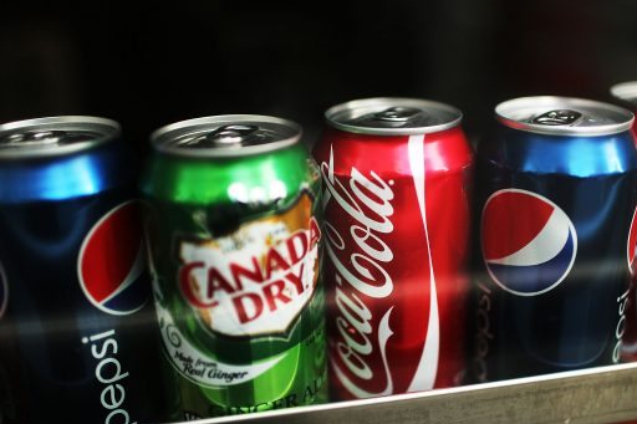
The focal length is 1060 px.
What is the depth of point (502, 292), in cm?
42.0
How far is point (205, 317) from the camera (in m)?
0.38
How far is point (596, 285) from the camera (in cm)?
41.0
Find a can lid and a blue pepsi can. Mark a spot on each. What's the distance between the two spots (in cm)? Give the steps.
Can lid: pixel (227, 136), depth ≈ 39.2 cm
Blue pepsi can: pixel (553, 236), depth ≈ 40.2 cm
Offset across the image ≈ 12.8 cm
Depth offset = 40.2 - 39.2 = 1.0 cm
Straight-line distance = √(offset across the image² + depth offset²) = √(12.8² + 1.0²) = 12.8 cm
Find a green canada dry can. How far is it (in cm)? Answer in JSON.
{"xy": [235, 265], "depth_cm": 36.6}
